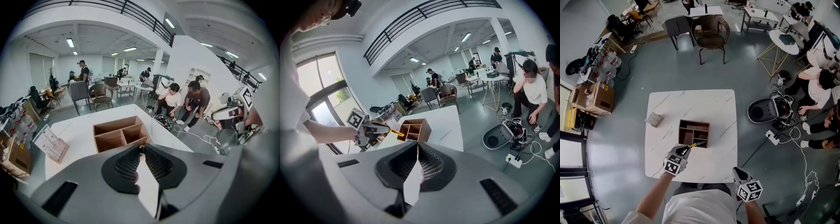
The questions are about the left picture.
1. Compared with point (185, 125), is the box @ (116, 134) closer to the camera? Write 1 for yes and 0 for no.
1
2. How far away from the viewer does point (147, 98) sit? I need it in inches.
112.0 inches.
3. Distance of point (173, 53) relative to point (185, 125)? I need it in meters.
3.786 meters.
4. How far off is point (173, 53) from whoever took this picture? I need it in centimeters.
270.8 centimeters.
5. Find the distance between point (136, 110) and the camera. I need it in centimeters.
55.8 centimeters.
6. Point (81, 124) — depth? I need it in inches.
12.5 inches.
